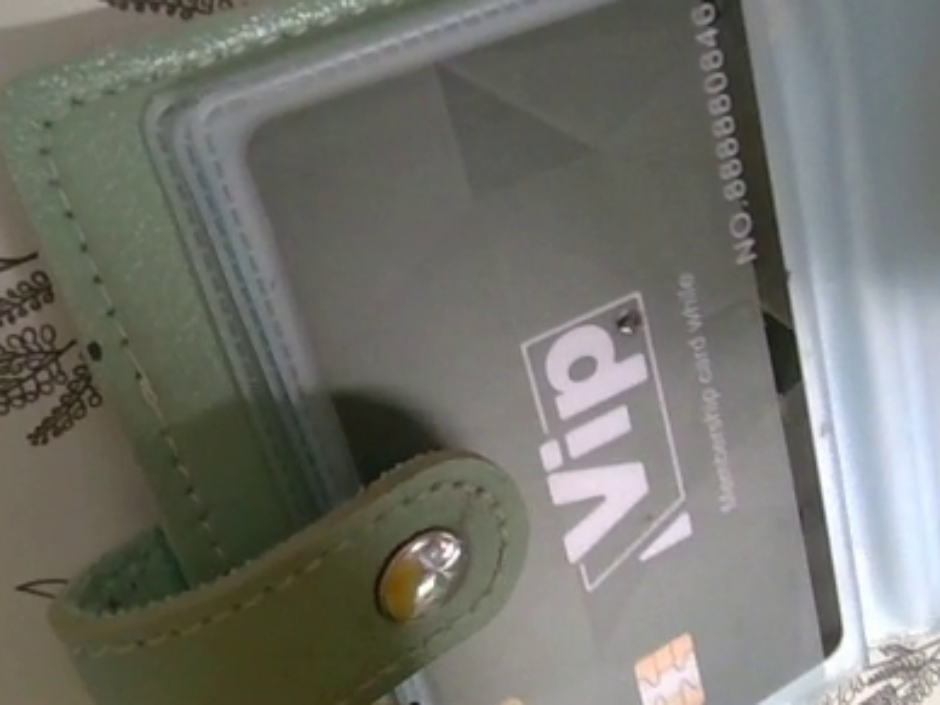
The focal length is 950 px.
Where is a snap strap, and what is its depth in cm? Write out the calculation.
Pixel: (350, 599)
Edge pixels: (90, 695), (526, 539)
Size in pixels = √((526 - 90)² + (695 - 539)²) = 463 px
Actual size ≈ 4.3 cm
Distance from the camera = focal length × actual size / size in pixels = 950 × 4.3 / 463 = 8.8 cm
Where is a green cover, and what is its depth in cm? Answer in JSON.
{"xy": [107, 287], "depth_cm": 8.1}
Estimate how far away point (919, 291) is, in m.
0.115
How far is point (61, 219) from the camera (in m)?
0.079
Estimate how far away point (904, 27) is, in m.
0.107
